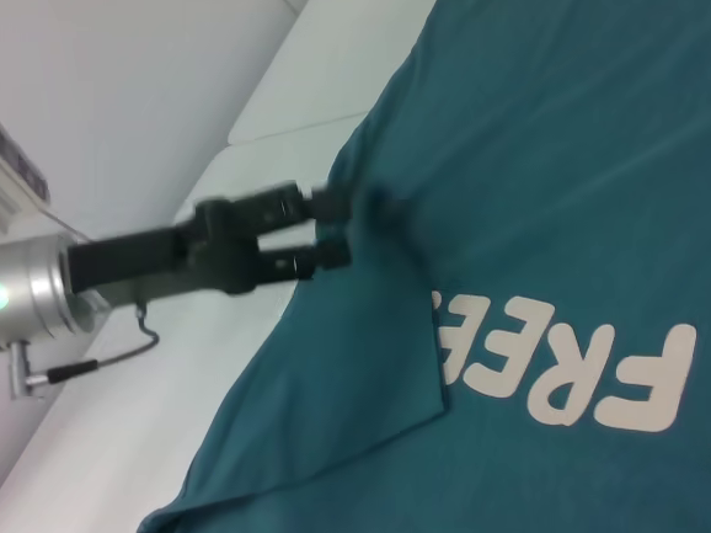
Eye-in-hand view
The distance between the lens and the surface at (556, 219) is three hundred eighty-two millimetres.
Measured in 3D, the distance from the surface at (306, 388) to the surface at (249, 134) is four hundred forty-one millimetres.
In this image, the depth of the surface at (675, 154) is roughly three hundred forty-nine millimetres.
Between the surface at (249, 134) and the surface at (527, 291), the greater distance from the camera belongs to the surface at (249, 134).
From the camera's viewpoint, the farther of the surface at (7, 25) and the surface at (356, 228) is the surface at (7, 25).
